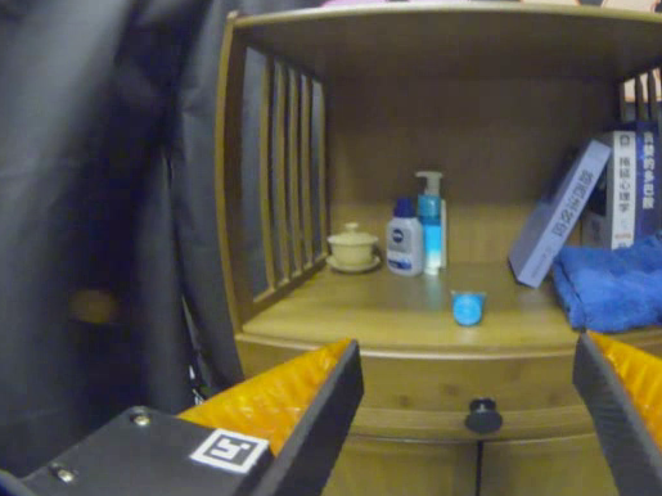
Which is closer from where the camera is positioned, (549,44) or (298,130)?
(549,44)

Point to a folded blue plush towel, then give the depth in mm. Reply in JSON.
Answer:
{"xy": [636, 283], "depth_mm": 348}

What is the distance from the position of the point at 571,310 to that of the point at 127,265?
2.494 ft

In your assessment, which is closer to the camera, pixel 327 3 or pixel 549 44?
pixel 549 44

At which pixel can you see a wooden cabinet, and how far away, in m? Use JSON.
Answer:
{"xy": [279, 144], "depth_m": 0.570}

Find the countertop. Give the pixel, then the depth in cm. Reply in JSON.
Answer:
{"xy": [355, 311], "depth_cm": 52.2}

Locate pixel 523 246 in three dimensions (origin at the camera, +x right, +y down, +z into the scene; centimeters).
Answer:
(29.8, 0.2, 61.0)

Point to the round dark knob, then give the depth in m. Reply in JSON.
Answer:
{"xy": [483, 416], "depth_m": 0.367}

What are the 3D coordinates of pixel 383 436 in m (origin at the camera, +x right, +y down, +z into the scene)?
(0.040, 0.242, 0.428)

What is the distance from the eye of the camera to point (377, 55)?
0.519 metres

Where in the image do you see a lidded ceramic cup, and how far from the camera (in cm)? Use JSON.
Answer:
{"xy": [352, 246], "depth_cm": 67.3}

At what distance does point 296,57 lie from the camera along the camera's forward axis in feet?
1.738

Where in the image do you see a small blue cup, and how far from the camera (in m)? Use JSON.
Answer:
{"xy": [469, 306], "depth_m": 0.445}

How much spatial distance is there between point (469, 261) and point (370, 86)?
1.326ft

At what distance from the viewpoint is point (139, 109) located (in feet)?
2.369

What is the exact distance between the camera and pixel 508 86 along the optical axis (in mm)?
631

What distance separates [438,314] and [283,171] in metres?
0.299

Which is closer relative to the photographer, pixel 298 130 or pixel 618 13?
pixel 618 13

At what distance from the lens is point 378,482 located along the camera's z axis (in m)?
0.456

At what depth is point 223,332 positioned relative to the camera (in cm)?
90.1

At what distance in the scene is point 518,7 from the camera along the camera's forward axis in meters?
0.314

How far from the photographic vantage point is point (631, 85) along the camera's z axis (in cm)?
52.9

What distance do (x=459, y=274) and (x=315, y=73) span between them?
1.434ft
